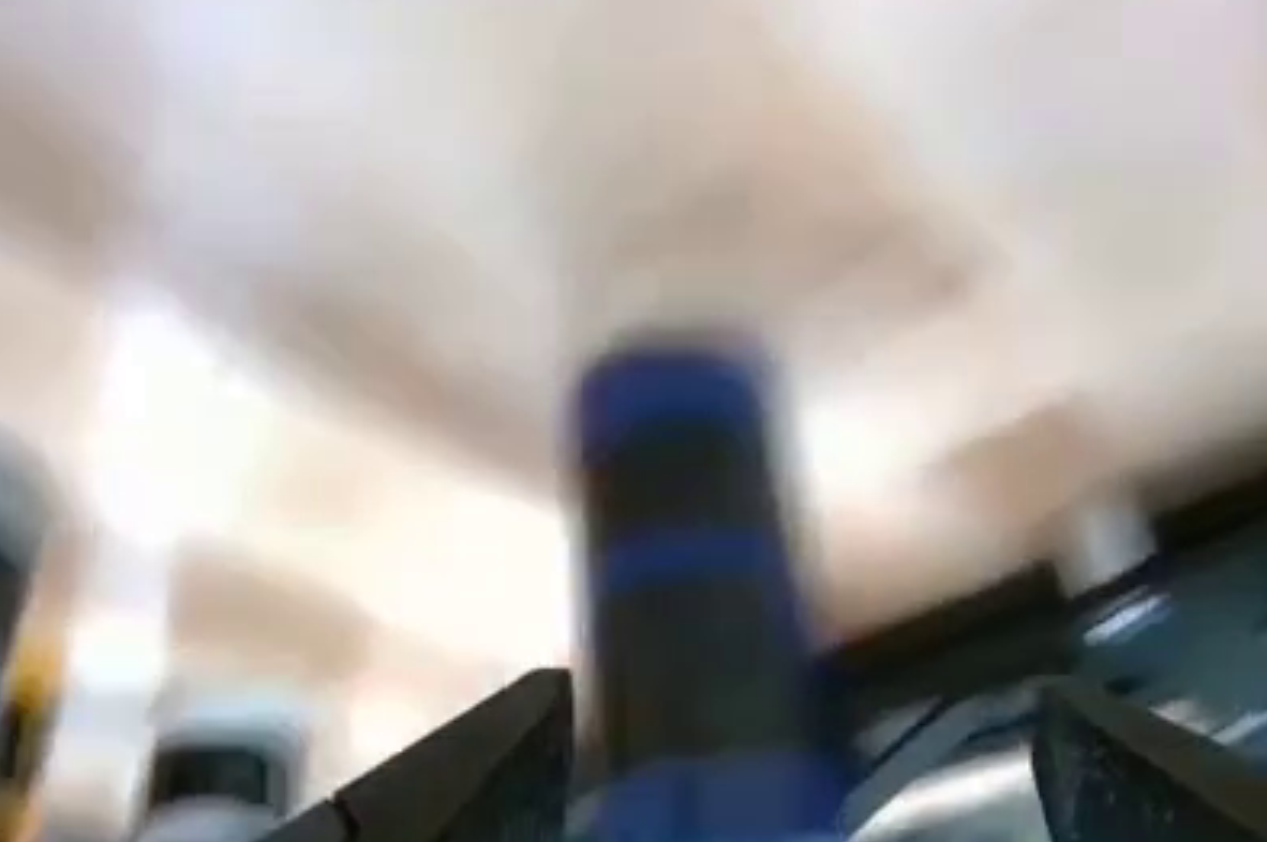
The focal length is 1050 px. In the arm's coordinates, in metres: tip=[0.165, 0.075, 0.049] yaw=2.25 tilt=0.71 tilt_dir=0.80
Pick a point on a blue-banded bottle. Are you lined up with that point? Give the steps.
Blue-banded bottle: at (705, 731)
Going straight down, the gripper lands at: (747, 249)
Offset right in the picture ≈ -0.011 m
Offset up in the picture ≈ -0.018 m
Picture right, in the arm's axes = (cos(yaw), sin(yaw)) = (cos(2.25), sin(2.25)) = (-0.628, 0.778)
Picture up, in the arm's axes = (-sin(yaw), cos(yaw)) = (-0.778, -0.628)
Move = offset right * picture right + offset up * picture up = -0.011 * (-0.628, 0.778) + (-0.018) * (-0.778, -0.628) = (0.021, 0.003) m
Goal = tip + move = (0.165, 0.075) + (0.021, 0.003) = (0.186, 0.078) m
Length of the move = sqrt(0.021^2 + 0.003^2) = 0.021 m
Lined up (within 0.02 m)? 0.021 >= 0.02, so no
